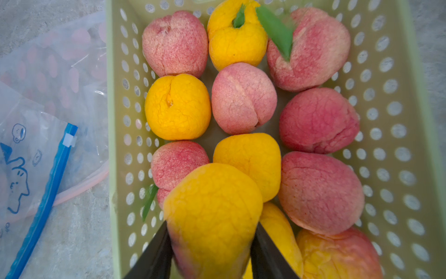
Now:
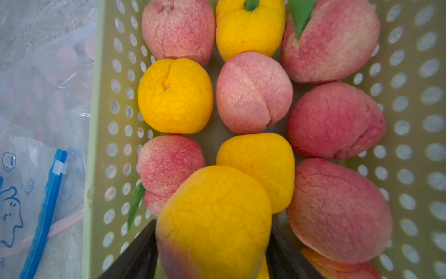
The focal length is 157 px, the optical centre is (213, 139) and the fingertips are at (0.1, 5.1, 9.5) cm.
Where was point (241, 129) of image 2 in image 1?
[233, 129]
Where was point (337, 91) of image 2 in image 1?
[319, 95]
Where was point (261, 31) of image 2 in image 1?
[248, 44]
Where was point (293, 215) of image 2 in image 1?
[284, 204]
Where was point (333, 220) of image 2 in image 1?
[312, 204]
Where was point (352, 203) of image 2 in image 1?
[324, 187]
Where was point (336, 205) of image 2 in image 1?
[312, 192]
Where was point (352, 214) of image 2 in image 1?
[325, 196]
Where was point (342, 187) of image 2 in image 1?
[314, 175]
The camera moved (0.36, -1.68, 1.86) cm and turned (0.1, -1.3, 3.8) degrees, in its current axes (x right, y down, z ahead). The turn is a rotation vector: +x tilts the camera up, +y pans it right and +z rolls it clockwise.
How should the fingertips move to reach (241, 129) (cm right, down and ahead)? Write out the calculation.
Same point in image 1: (233, 129)
Lens distortion: small
With the camera's turn undone = (233, 129) rotated by (-0.1, 1.3, -3.8) degrees = (236, 128)
Parallax in x = 236 - 241 = -5 px, too small to triangulate
Depth by eye ~ 12.7 cm
Right of the camera = (x - centre x) * depth / focal length = (241 - 213) * 12.7 / 157 = 2.3 cm
Down from the camera = (y - centre y) * depth / focal length = (129 - 139) * 12.7 / 157 = -0.8 cm
Offset = (right, down, depth) - fingertips = (2.3, -0.8, 12.7) - (0.1, 5.1, 9.5) = (2.2, -5.9, 3.2) cm
Would closing now pinch that exact spot? no
